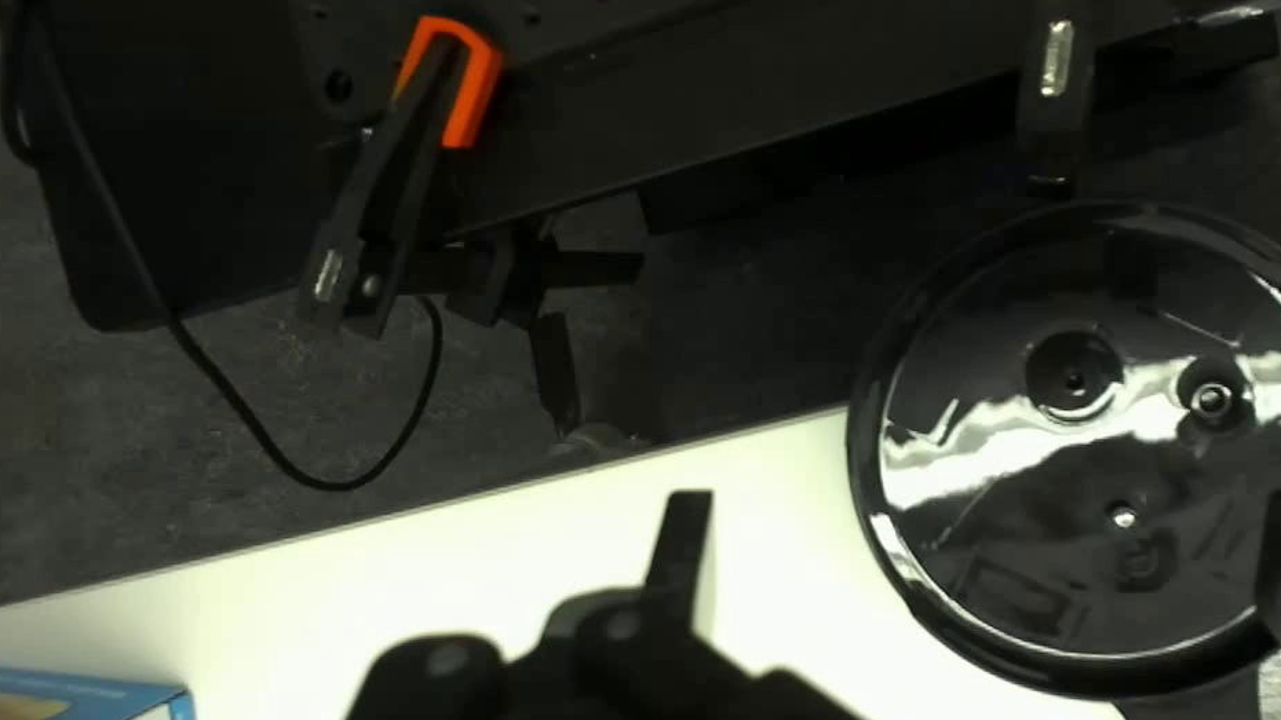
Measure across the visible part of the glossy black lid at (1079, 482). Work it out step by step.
Physical size ≈ 11.8 cm
Edge pixels: (950, 643), (1271, 244)
Size in the image = sqrt((1271 - 950)^2 + (643 - 244)^2) = 512 px
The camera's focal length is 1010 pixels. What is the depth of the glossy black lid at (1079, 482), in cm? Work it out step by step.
Depth = focal length * physical size / size in the image = 1010 * 11.8 / 512 = 23.3 cm
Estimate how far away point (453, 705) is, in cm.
10.1
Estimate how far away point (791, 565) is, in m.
0.29
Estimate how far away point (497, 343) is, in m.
1.17
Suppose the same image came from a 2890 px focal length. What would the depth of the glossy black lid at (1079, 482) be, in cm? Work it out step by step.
Depth = focal length * physical size / size in the image = 2890 * 11.8 / 512 = 66.6 cm
